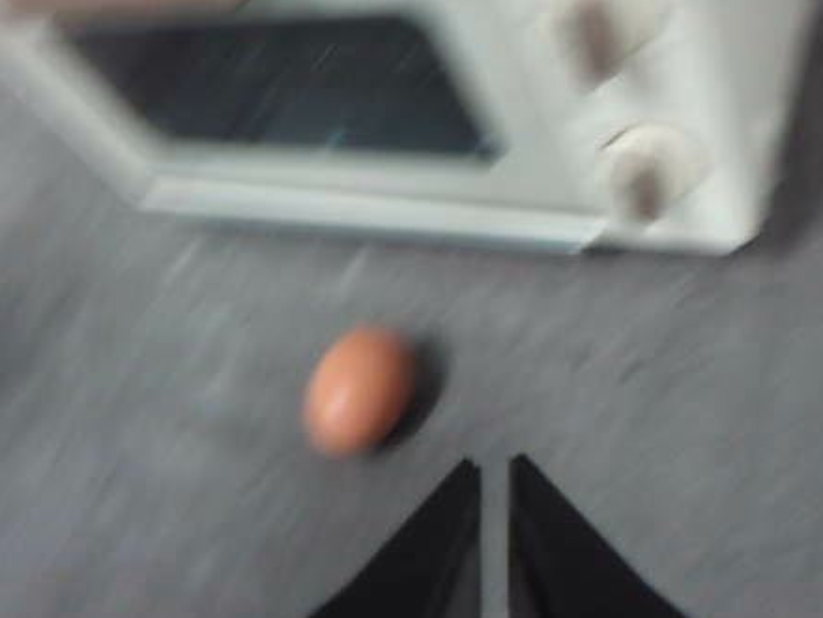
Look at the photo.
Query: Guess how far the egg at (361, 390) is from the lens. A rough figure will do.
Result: 14in
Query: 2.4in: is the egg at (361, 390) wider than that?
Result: no
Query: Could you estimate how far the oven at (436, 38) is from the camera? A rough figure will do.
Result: 12in
